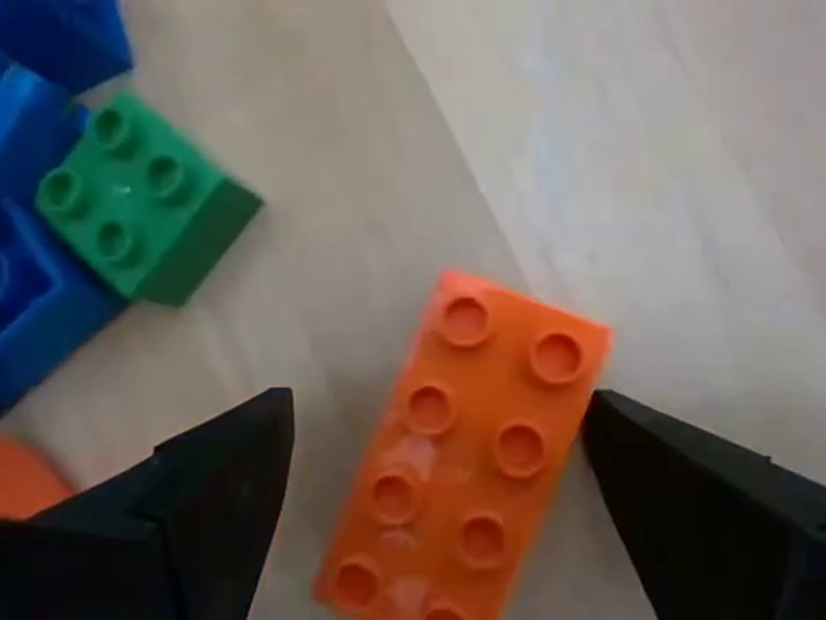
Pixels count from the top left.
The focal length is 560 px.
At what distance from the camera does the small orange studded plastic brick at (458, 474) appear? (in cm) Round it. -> 9 centimetres
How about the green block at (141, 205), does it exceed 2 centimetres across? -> yes
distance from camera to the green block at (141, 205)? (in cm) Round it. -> 11 centimetres
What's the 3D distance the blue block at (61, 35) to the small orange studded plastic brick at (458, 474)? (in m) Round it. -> 0.12 metres
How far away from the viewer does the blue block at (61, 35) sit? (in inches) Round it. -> 5 inches
